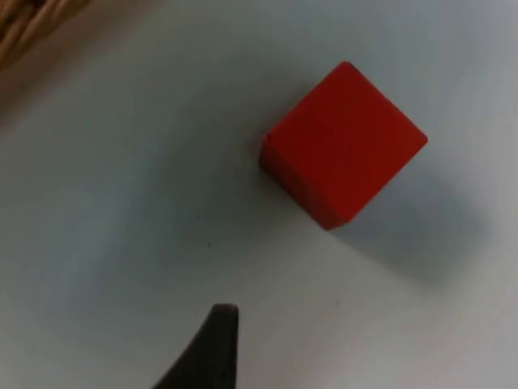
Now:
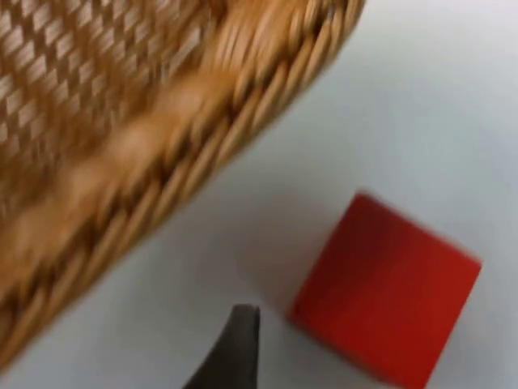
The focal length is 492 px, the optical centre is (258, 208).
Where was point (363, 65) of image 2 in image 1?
out of view
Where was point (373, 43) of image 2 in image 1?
out of view
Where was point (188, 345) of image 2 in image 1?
[184, 86]
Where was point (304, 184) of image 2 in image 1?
out of view
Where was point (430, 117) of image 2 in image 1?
out of view
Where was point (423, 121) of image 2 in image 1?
out of view
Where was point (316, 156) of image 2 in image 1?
out of view
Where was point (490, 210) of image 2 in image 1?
out of view
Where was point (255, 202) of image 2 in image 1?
out of view
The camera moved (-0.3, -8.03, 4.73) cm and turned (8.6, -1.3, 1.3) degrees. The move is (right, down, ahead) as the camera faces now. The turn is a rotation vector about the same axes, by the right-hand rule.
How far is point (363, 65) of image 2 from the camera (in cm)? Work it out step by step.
Same point in image 1: out of view, so can't triangulate
Depth ≈ 24.7 cm
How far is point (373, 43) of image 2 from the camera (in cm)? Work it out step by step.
Same point in image 1: out of view, so can't triangulate
Depth ≈ 25.1 cm
